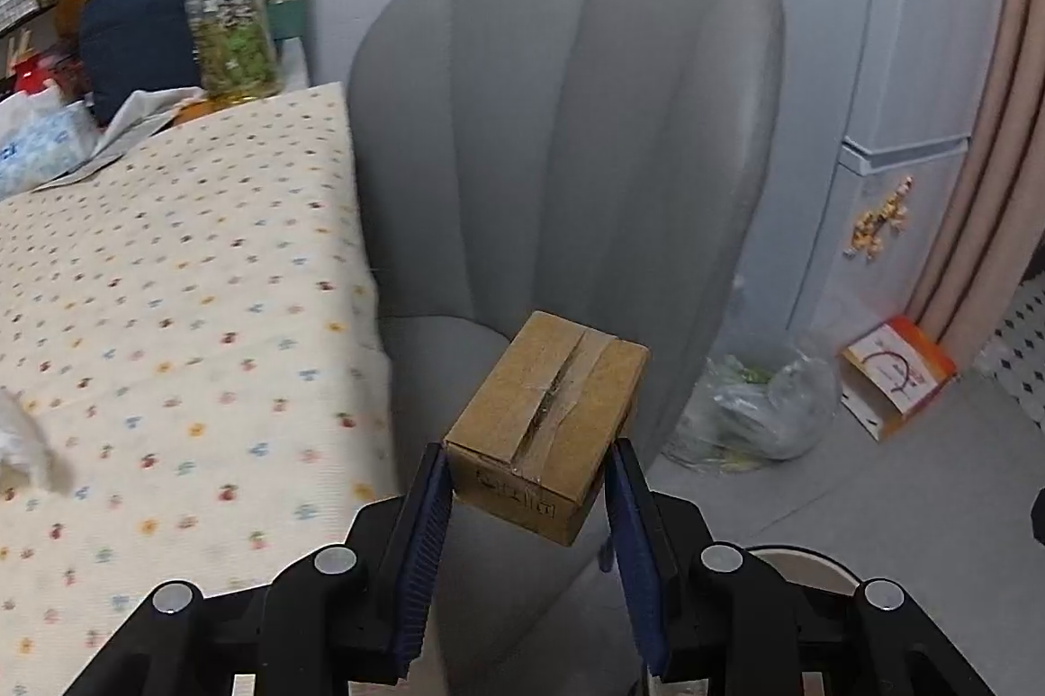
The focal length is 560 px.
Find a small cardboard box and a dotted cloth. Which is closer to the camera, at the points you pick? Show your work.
Small cardboard box: pixel (527, 446), depth ~ 11.2 cm
Dotted cloth: pixel (176, 312), depth ~ 25.1 cm
Depths: 11.2 < 25.1
Closer: small cardboard box
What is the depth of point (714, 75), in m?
0.34
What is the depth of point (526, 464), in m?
0.11
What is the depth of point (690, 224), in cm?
36.1
